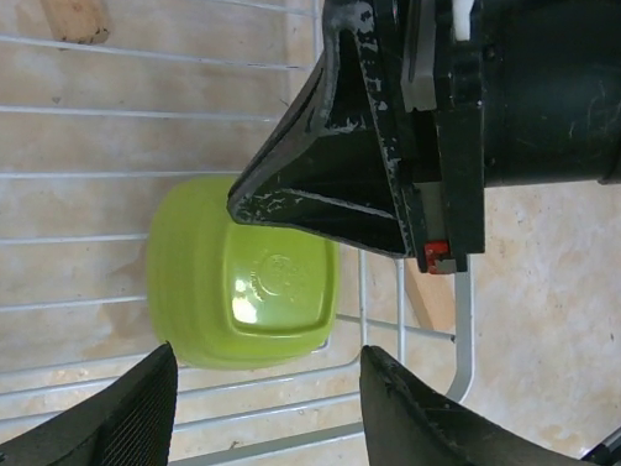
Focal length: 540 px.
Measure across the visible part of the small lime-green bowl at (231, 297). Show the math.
True span ≈ 9.3 cm
Edges: (146, 271), (338, 271)
Span in the image = 338 - 146 = 192 px
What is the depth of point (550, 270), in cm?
43.0
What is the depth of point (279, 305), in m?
0.25
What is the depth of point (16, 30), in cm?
26.0
